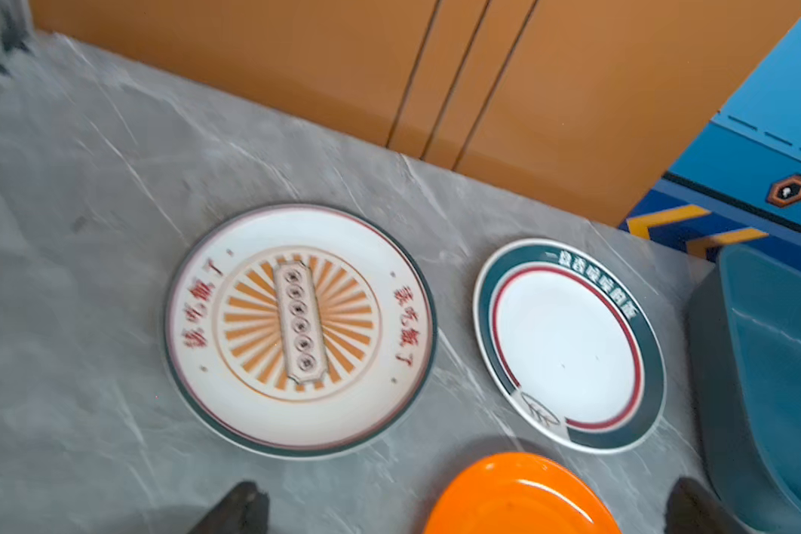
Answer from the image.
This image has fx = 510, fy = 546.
Input: Which sideways direction should the gripper take to line up with the cream plate at x=302, y=314? Answer in JSON.
Output: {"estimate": "left"}
Input: Would the fingertips end up beyond the cream plate at x=302, y=314 if the gripper moved forward exactly 40 centimeters? Answer in JSON.
Output: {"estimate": true}
